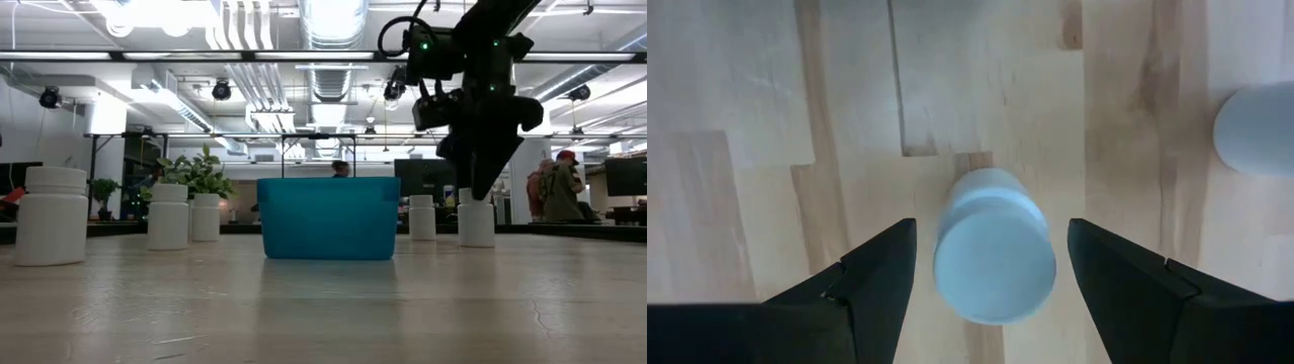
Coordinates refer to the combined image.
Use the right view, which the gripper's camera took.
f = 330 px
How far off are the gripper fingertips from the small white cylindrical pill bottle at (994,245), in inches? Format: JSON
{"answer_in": 0.7}
